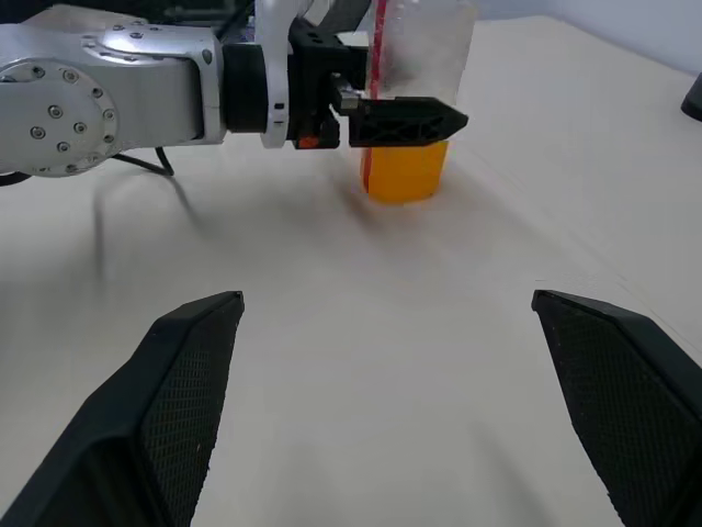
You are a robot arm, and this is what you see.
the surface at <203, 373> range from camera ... 7.8 centimetres
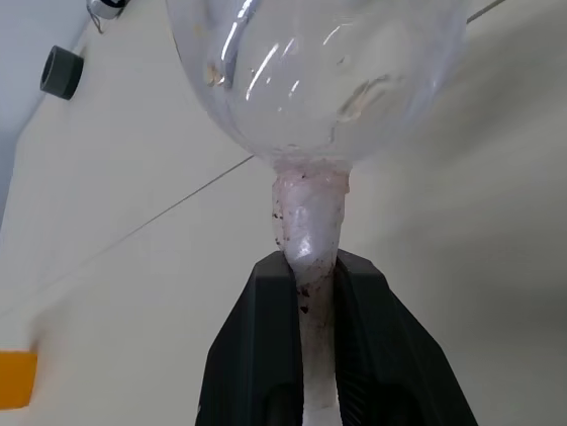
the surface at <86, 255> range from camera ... 35.7 centimetres
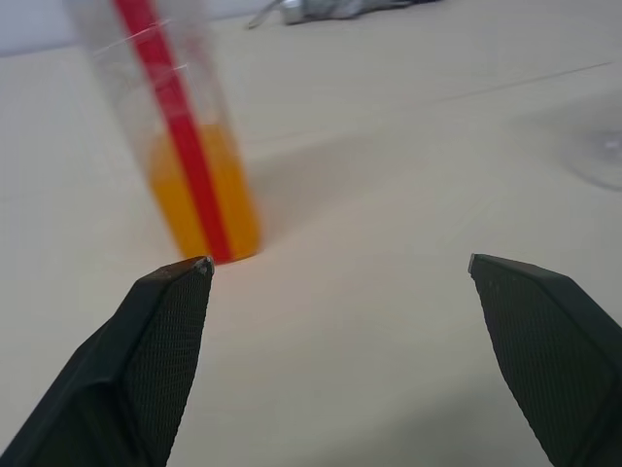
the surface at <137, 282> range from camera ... 7.7 centimetres
